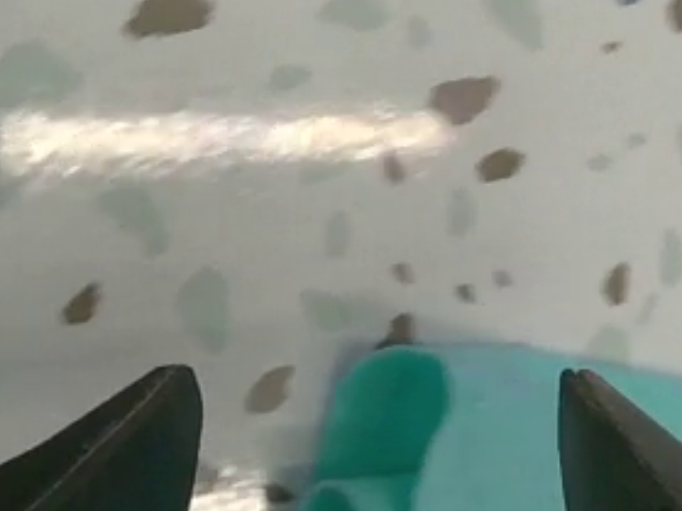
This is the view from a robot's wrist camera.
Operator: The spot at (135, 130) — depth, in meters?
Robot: 0.214m.
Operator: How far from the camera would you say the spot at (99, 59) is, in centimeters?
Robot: 20.9cm.
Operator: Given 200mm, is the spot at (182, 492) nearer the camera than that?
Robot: Yes.
